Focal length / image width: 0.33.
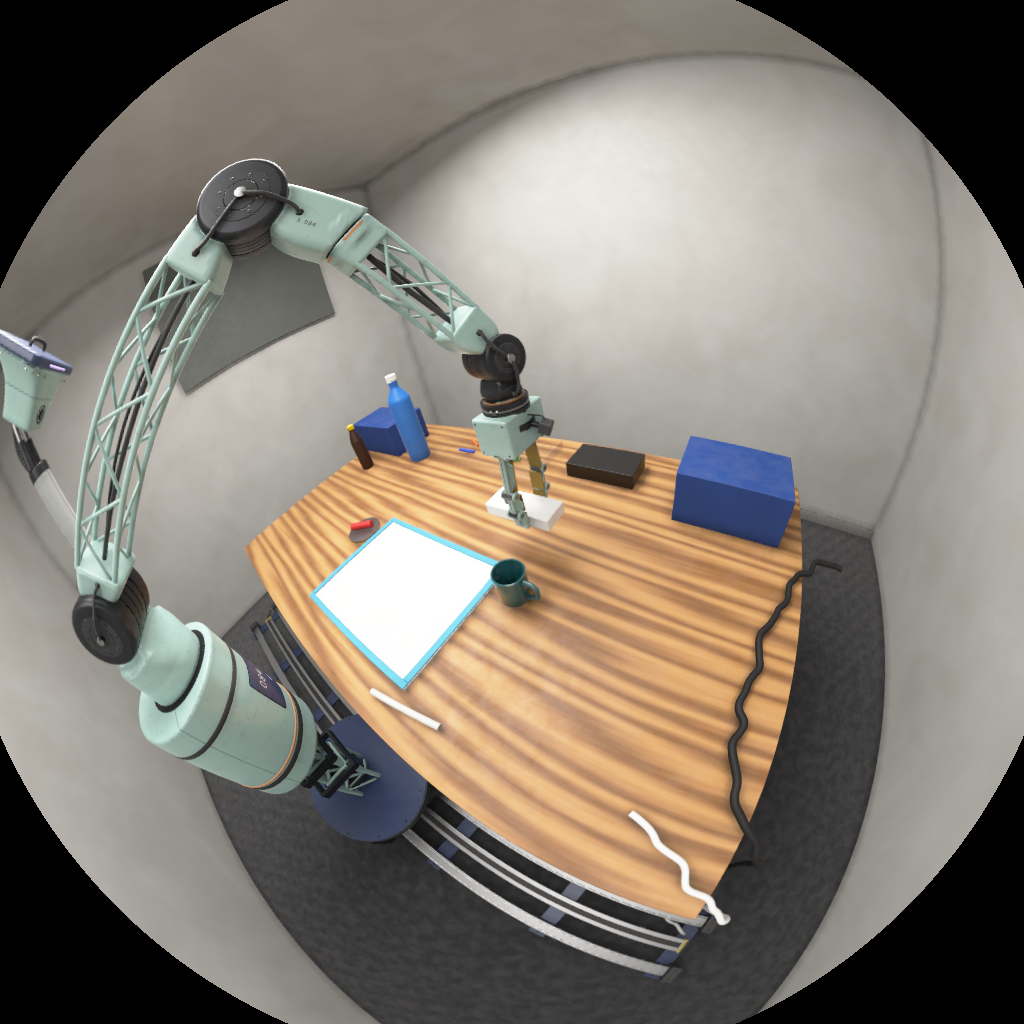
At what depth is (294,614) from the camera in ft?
2.70

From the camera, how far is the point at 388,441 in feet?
4.68

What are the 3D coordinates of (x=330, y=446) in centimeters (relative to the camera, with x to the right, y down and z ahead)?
(-136.6, -49.3, 225.2)

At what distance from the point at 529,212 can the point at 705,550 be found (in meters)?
1.91

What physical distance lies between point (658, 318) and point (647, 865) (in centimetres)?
198.9

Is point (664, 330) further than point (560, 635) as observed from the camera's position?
Yes

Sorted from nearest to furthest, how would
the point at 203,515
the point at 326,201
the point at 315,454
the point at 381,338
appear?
1. the point at 326,201
2. the point at 203,515
3. the point at 315,454
4. the point at 381,338

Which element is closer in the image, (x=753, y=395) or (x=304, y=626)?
(x=304, y=626)

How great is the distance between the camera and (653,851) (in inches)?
11.29

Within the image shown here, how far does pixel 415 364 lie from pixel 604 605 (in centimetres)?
269.9

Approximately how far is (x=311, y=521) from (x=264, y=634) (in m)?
1.22

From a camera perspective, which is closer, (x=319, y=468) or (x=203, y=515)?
(x=203, y=515)

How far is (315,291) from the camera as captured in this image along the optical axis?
1724 millimetres

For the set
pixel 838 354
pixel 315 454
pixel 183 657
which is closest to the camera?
pixel 183 657

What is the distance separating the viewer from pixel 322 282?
173.6 cm

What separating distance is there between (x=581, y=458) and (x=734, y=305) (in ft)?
3.84

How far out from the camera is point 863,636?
877mm

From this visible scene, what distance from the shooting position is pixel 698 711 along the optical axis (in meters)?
0.45

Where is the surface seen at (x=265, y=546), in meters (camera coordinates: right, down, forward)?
(-1.035, 0.145, 1.147)

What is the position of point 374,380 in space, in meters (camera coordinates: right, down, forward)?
(-1.100, -1.052, 2.402)

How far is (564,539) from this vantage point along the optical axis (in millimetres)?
850

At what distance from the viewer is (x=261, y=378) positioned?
1.67 metres

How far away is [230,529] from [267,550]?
1.09 metres
